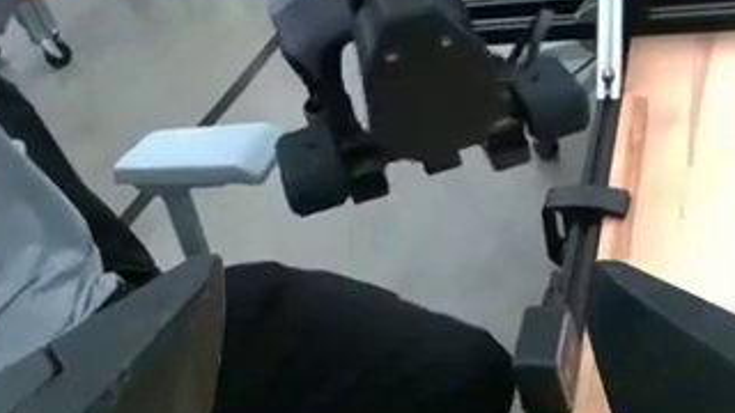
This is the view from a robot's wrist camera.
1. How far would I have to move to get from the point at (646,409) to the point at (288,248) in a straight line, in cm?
198.6 centimetres
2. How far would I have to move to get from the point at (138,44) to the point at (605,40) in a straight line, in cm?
318.6 centimetres
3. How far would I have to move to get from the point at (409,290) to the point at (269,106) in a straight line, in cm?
116.3 centimetres
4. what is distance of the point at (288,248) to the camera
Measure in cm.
206.0 centimetres
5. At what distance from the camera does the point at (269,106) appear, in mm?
2723 millimetres
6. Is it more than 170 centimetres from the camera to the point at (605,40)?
Nope
